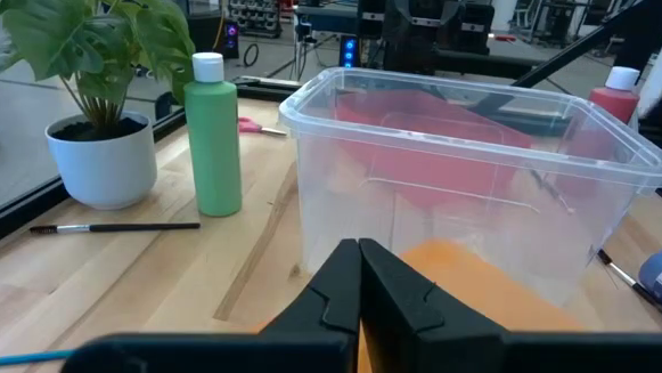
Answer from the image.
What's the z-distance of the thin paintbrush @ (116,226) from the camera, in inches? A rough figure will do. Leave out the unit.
14
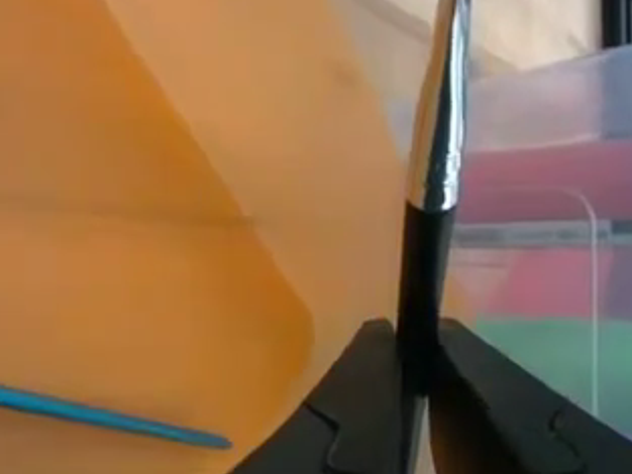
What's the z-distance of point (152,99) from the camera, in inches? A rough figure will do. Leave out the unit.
8
